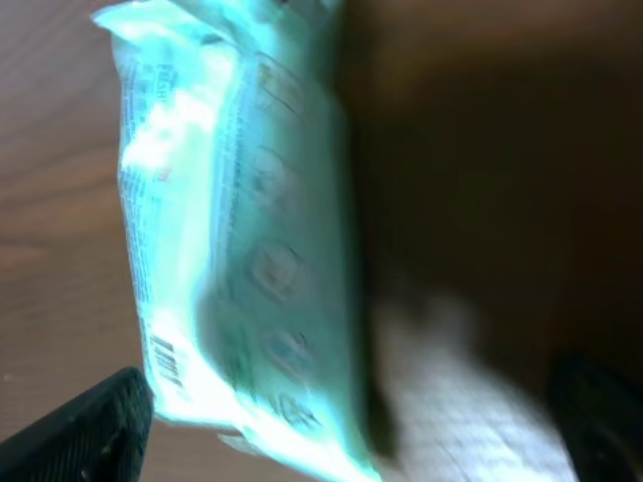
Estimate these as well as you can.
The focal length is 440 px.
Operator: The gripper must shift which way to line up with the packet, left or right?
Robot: left
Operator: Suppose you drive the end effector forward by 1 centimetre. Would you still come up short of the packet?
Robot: yes
